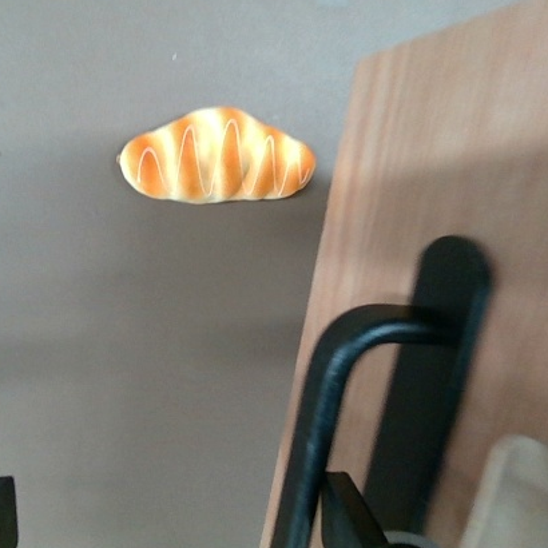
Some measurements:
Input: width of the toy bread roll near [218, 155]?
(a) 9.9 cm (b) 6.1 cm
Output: b
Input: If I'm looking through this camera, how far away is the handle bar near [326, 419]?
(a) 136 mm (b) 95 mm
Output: a
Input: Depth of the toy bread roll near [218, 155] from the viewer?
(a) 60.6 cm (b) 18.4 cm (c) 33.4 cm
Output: c
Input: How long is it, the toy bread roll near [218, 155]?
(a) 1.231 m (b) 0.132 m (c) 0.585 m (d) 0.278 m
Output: b
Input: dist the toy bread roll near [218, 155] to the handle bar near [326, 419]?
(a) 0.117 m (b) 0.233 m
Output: b
